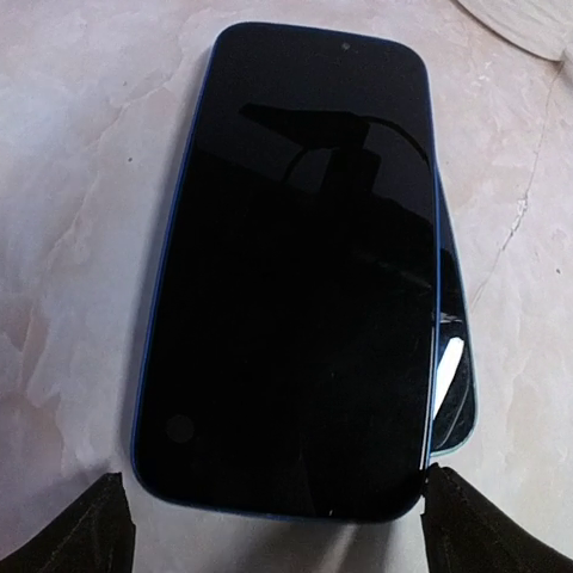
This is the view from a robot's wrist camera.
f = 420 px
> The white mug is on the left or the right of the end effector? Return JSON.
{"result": "right"}
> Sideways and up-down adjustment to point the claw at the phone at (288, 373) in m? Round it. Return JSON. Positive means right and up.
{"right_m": 0.00, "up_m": 0.02}
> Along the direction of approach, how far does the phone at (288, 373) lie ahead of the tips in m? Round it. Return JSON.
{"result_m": 0.02}
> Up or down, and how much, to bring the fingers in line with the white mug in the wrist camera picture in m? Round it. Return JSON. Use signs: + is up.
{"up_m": 0.14}
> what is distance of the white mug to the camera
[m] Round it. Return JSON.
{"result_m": 0.15}
